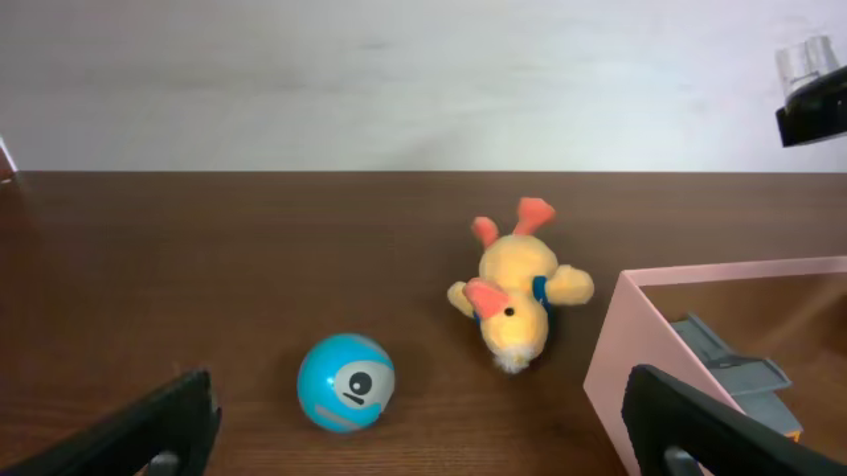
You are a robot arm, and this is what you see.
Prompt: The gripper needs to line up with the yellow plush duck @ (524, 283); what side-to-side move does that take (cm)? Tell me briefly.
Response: About 7.6cm to the right, I think.

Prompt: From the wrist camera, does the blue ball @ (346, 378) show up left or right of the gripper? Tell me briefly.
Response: From what I can see, left.

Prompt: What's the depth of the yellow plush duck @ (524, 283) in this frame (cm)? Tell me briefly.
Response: Somewhere near 32.8cm.

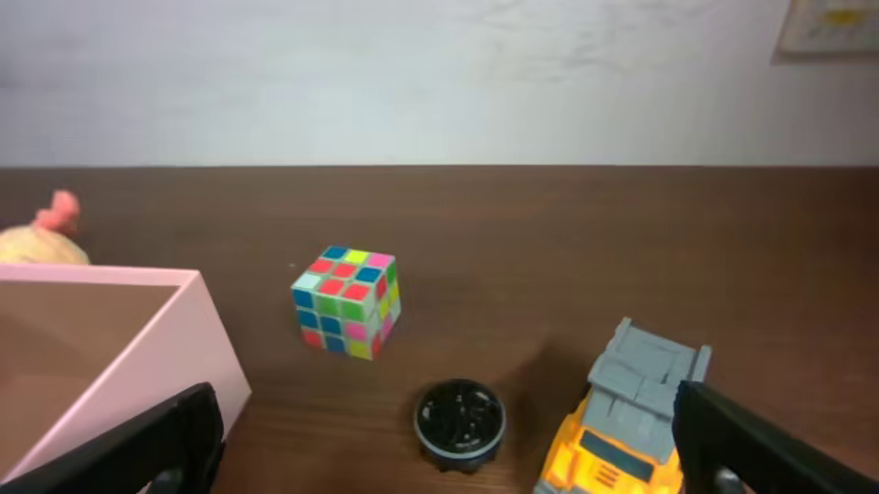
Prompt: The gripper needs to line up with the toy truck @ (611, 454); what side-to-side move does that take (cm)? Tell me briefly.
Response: About 7.9cm to the right, I think.

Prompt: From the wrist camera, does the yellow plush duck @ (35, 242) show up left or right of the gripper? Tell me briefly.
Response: From what I can see, left.

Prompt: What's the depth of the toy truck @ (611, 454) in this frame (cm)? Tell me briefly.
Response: Somewhere near 19.9cm.

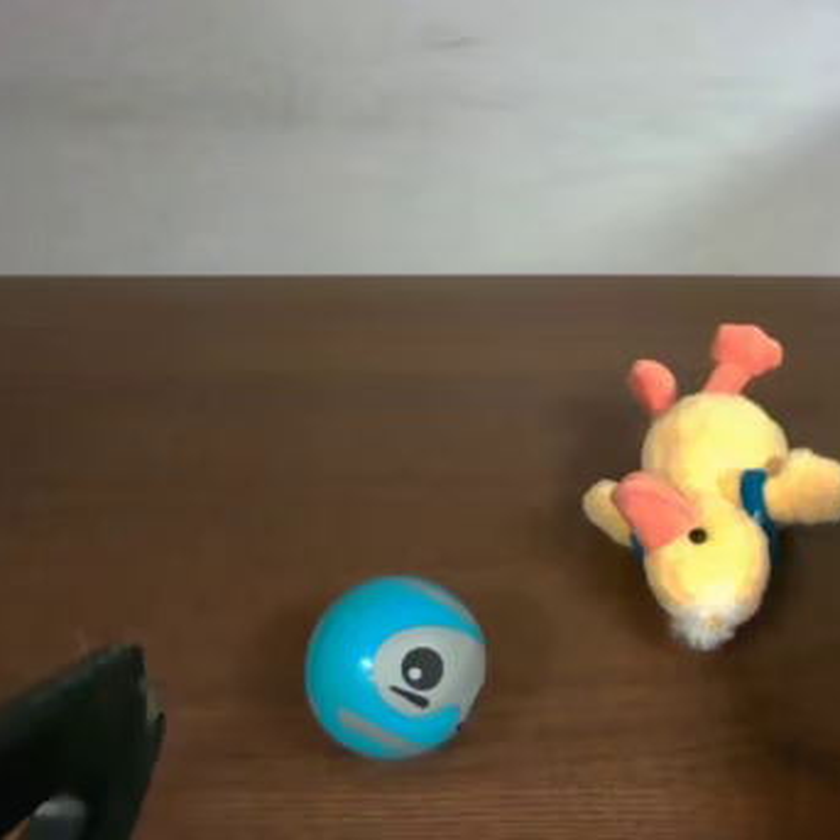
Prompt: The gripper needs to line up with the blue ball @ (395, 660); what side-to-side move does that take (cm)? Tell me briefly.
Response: About 4.4cm to the left, I think.

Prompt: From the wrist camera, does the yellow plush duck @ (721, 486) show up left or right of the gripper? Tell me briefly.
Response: From what I can see, right.

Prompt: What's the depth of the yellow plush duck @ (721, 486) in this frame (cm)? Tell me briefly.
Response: Somewhere near 32.7cm.

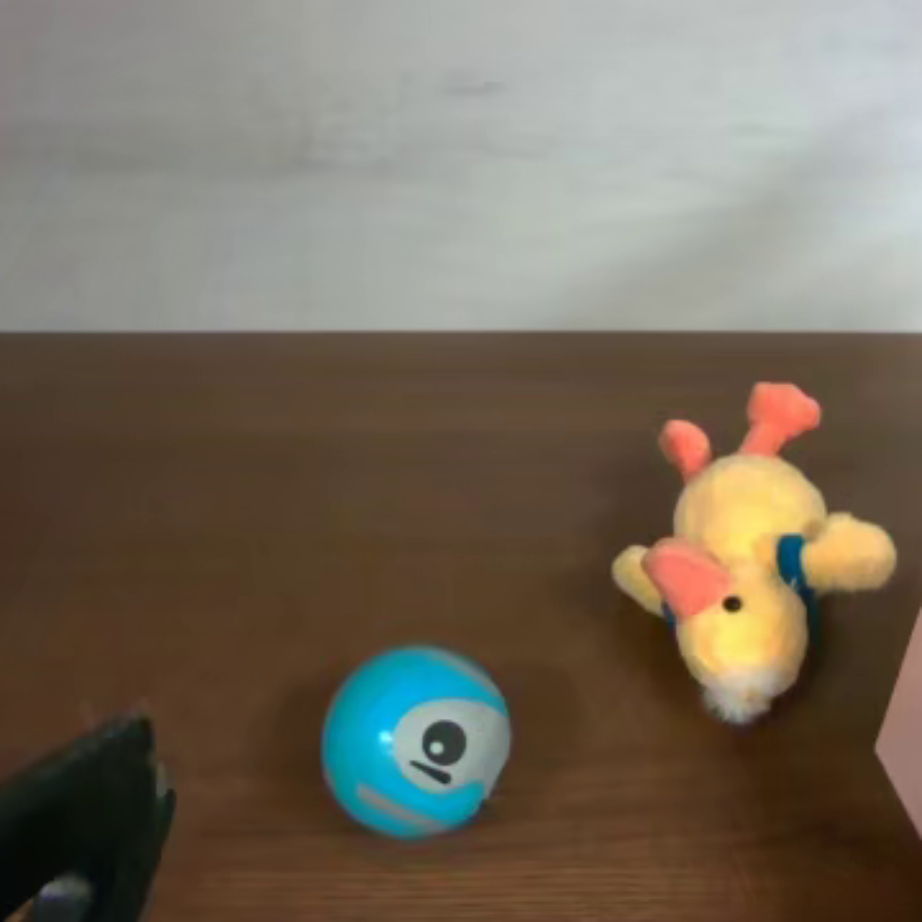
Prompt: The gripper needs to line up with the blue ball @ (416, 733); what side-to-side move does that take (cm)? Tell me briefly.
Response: About 4.4cm to the left, I think.

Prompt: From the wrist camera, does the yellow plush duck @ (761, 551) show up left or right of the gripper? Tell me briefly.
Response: From what I can see, right.

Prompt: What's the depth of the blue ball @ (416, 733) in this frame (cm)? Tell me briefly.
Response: Somewhere near 24.0cm.

